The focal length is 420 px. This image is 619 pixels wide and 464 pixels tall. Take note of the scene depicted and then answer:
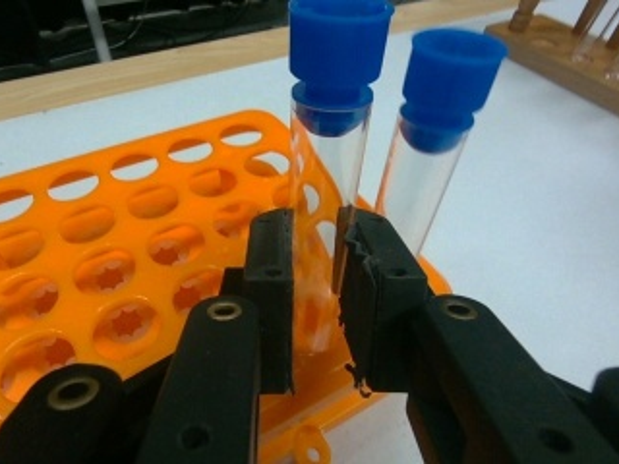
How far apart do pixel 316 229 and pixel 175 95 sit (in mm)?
242

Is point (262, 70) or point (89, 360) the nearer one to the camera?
point (89, 360)

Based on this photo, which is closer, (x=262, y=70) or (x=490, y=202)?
(x=490, y=202)

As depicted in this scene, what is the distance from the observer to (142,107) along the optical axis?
26.8 cm

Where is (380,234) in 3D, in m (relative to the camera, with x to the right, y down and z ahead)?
(0.014, 0.001, 0.085)

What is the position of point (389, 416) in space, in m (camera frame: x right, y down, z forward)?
(0.027, 0.064, 0.147)

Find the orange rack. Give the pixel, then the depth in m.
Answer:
(60,261), 0.122 m

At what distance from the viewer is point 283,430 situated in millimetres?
106

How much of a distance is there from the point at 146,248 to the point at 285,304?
70 mm

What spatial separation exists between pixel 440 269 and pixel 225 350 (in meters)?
0.151

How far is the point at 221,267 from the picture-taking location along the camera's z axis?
12.5 cm

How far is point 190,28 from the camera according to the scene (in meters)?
1.808

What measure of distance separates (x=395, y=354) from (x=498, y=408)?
0.090ft

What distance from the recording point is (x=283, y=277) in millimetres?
75

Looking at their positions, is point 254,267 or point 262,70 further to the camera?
point 262,70

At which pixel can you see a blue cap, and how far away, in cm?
(337,107), 6.2 cm

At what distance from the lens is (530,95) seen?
0.311 m

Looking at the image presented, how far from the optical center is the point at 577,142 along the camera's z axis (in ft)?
0.900

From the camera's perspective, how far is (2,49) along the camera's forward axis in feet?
4.328
